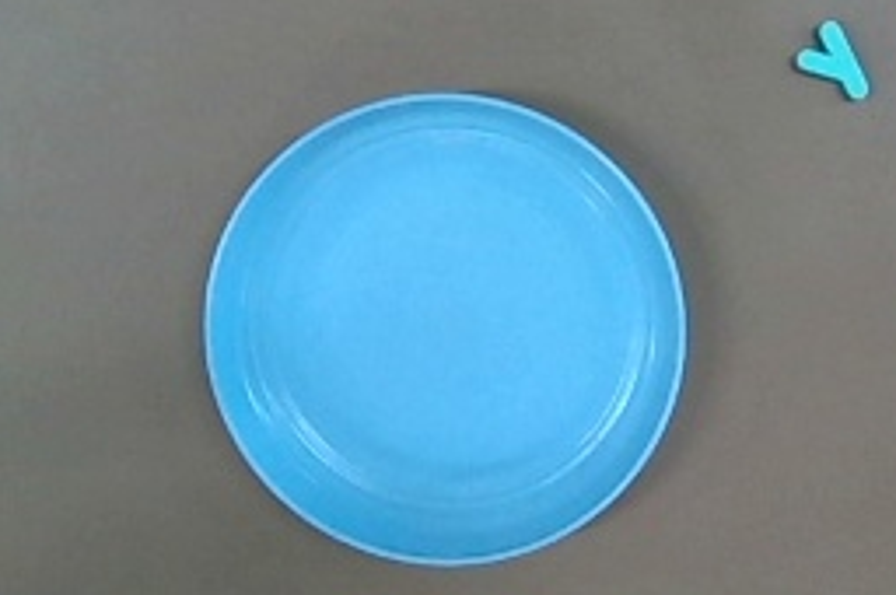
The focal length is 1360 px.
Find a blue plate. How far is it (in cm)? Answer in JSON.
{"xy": [446, 288], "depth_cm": 57.7}
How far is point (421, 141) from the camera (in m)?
0.568
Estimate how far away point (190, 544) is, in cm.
59.3
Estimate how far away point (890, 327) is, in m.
0.583
